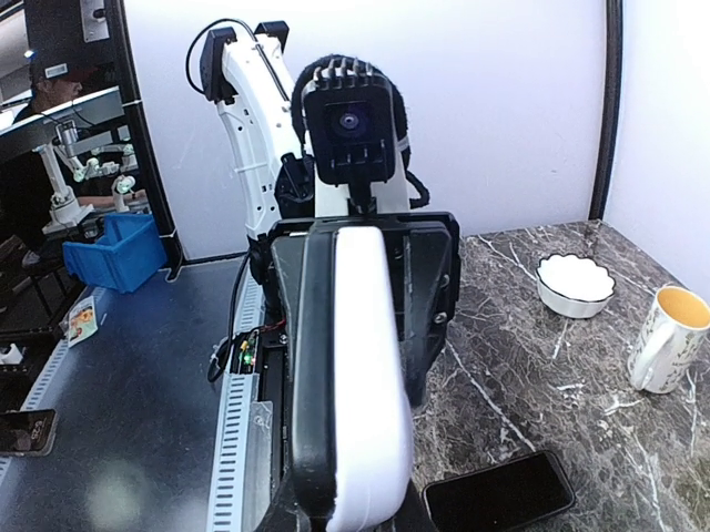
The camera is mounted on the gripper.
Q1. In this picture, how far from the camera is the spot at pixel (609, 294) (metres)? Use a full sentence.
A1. The spot at pixel (609, 294) is at a depth of 0.495 metres.

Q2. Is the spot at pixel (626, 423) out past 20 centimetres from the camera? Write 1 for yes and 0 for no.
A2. 1

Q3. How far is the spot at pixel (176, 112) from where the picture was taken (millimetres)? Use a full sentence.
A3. The range from the camera to the spot at pixel (176, 112) is 626 millimetres.

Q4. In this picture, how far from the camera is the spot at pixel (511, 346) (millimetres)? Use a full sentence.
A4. Looking through the camera, the spot at pixel (511, 346) is about 490 millimetres away.

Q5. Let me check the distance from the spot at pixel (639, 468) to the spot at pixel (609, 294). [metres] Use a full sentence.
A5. The estimated distance from the spot at pixel (609, 294) to the spot at pixel (639, 468) is 0.284 metres.

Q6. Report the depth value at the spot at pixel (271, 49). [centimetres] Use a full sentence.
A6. The range from the camera to the spot at pixel (271, 49) is 36.1 centimetres.

